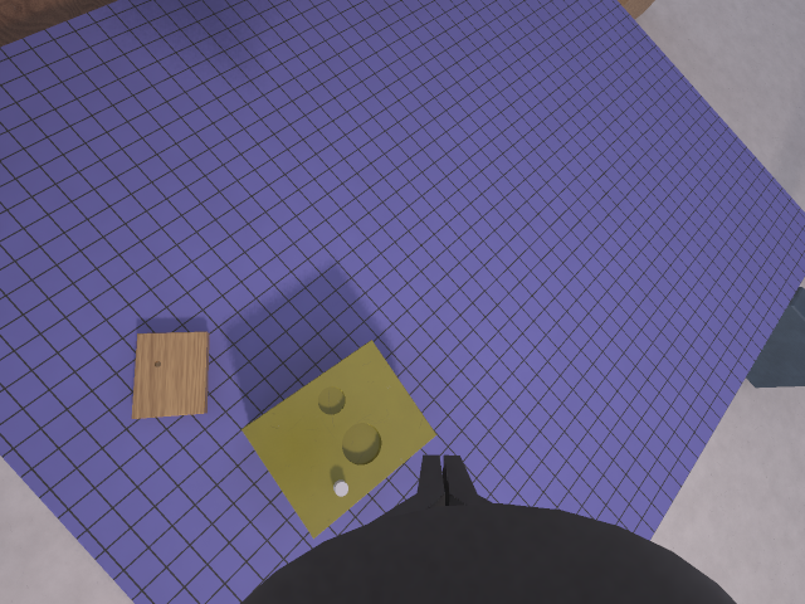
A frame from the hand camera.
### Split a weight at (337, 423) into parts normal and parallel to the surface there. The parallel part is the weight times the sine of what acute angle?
around 0°

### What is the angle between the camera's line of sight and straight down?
around 21°

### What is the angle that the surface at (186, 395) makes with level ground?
around 0°

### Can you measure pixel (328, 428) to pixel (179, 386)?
around 5 inches

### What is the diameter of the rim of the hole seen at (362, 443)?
around 1 inch

